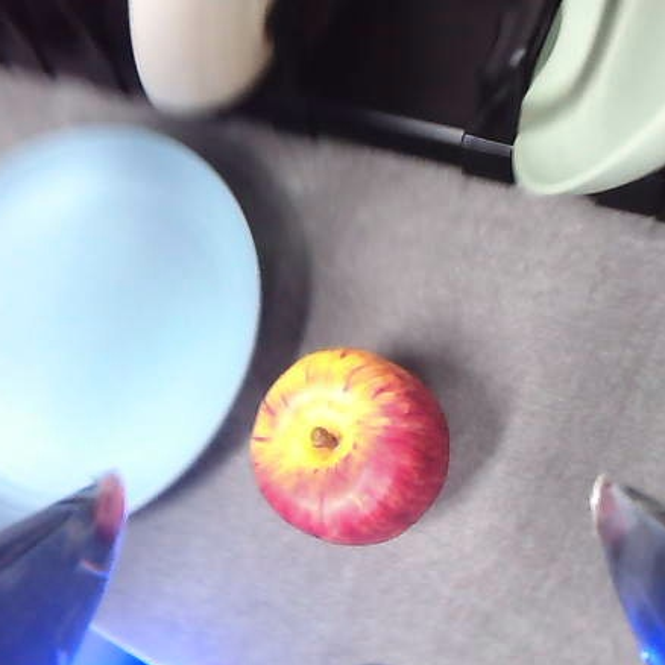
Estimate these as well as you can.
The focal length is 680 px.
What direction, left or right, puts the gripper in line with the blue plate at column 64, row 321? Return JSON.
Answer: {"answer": "left"}
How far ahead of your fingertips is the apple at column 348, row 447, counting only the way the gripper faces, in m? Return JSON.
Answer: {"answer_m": 0.085}
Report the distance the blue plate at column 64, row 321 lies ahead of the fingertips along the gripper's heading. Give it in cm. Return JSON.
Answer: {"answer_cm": 21.1}
